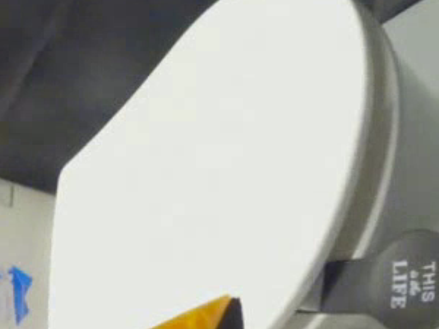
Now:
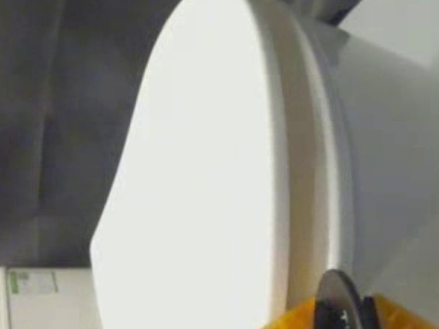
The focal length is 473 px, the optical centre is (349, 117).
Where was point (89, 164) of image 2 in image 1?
[62, 100]
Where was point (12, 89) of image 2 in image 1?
[23, 6]
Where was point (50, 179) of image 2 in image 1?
[19, 102]
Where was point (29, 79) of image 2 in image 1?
[43, 2]
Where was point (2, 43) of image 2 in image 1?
out of view
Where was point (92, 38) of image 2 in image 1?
out of view
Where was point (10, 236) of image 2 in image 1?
out of view
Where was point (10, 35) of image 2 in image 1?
out of view
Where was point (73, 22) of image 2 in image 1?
out of view
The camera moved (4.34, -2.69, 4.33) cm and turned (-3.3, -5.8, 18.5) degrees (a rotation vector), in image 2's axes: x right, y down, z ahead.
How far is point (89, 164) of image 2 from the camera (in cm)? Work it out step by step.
Same point in image 1: (62, 100)
Lens distortion: too large to triangulate
Depth: about 96.3 cm
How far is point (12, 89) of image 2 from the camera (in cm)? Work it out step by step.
Same point in image 1: (23, 6)
Lens distortion: too large to triangulate
Depth: about 75.7 cm
